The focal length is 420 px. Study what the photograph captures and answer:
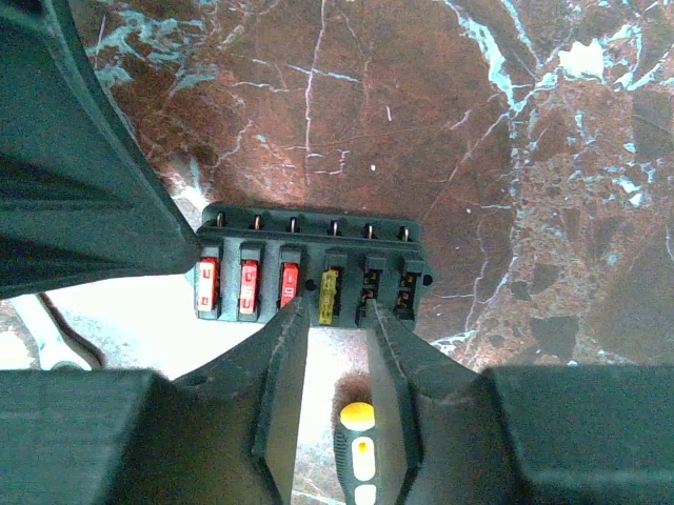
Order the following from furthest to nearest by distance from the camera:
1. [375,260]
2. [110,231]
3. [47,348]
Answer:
[47,348] > [375,260] > [110,231]

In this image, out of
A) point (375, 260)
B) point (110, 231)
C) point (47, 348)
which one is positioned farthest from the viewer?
point (47, 348)

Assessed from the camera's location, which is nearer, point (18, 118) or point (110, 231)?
point (18, 118)

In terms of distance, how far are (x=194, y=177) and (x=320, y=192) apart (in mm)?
54

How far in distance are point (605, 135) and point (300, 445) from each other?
20.8cm

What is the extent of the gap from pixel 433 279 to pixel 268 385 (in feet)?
0.380

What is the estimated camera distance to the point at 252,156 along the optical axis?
17.5 centimetres

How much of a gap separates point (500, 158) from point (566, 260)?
6.1 centimetres

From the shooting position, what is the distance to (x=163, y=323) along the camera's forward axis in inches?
7.45

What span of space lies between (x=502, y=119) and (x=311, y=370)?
0.476 ft

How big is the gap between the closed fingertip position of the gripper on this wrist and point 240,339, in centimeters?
6.5

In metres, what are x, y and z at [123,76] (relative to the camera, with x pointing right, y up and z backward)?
(-0.087, 0.072, -0.164)

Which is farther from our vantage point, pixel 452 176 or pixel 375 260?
pixel 452 176

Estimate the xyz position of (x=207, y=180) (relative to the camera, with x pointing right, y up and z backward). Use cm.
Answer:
(-5.6, 3.2, -17.6)

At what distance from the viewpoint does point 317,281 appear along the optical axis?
0.530ft

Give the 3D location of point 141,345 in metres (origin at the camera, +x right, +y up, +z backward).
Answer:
(-0.092, -0.042, -0.191)

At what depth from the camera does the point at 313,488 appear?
8.53 inches

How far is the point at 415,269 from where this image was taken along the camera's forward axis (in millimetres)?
162

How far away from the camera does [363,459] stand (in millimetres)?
185

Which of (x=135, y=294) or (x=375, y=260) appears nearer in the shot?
(x=375, y=260)

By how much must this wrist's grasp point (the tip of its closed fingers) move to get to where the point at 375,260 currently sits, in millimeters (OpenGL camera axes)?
(19, 16, -10)

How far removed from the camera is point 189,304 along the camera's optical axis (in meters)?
0.188

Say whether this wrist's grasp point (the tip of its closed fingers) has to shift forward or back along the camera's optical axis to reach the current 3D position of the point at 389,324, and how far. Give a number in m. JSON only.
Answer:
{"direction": "back", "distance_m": 0.036}

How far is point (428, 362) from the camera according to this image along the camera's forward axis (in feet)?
0.281

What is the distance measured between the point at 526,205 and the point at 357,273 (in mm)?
89

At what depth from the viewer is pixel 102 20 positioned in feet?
0.521

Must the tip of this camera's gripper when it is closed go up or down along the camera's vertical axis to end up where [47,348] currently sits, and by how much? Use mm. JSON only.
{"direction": "down", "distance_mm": 23}
